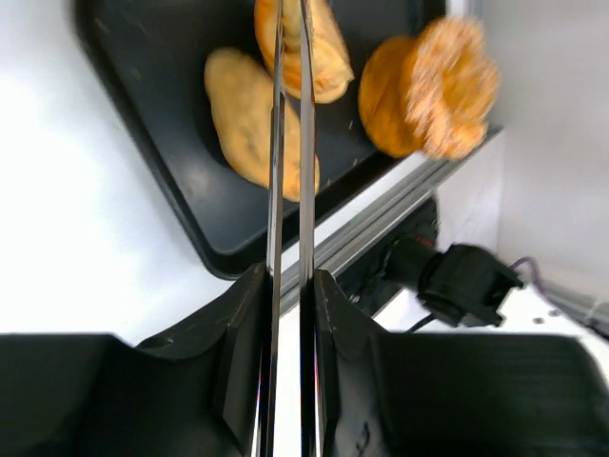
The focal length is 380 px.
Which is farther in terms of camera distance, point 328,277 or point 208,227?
point 208,227

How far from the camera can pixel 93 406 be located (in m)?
0.038

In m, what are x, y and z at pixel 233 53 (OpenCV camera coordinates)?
(-0.052, -0.129, 0.270)

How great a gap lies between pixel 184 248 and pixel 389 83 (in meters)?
0.229

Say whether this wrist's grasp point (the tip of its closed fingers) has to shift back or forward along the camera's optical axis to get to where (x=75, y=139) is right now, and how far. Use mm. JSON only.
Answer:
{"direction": "forward", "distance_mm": 80}

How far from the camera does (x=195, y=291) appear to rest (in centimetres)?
32.4

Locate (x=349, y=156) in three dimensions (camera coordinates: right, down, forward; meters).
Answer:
(0.047, -0.079, 0.392)

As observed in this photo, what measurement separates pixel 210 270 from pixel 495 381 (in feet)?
0.927

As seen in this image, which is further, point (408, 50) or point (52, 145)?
point (408, 50)

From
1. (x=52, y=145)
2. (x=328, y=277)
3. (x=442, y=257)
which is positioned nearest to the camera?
(x=328, y=277)

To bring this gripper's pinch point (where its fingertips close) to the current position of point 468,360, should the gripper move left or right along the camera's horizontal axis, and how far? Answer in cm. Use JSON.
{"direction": "right", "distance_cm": 2.0}

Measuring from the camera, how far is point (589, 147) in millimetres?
514

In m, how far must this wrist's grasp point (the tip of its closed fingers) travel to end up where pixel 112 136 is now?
0.170

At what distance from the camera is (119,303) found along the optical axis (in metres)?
0.283

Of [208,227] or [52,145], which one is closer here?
[52,145]

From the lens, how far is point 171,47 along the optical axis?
0.246 meters

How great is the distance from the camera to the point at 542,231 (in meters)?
0.640

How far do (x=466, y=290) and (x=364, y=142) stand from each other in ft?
0.617

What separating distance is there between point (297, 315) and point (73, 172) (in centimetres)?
25.6

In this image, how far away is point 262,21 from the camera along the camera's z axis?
0.226m

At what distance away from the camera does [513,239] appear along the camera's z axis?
2.283 feet

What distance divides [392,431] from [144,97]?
0.263 meters

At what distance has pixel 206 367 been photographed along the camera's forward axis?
0.218 ft

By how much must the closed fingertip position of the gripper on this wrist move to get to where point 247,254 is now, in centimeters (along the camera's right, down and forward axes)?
(-4.5, 0.4, 19.0)

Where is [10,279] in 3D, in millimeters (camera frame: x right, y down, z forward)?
(-184, 30, 231)

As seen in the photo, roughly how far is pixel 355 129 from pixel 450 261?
0.177 metres

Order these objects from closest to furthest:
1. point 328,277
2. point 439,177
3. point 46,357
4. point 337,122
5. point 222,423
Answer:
point 46,357
point 222,423
point 328,277
point 337,122
point 439,177
